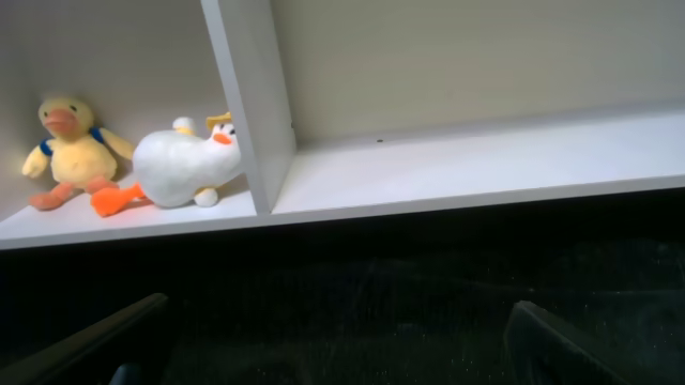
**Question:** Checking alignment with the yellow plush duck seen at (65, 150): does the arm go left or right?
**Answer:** left

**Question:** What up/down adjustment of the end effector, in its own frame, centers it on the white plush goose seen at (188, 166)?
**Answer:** 0.056 m down

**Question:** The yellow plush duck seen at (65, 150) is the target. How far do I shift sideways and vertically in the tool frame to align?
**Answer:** 0.317 m to the left, then 0.067 m down

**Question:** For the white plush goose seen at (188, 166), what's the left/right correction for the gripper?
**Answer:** 0.146 m to the left

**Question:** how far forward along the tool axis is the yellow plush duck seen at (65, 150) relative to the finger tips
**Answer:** approx. 0.292 m

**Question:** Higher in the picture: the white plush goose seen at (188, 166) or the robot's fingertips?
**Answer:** the white plush goose seen at (188, 166)

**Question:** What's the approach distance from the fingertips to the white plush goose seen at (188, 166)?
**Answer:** approx. 0.225 m

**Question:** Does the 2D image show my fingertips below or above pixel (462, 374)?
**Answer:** above

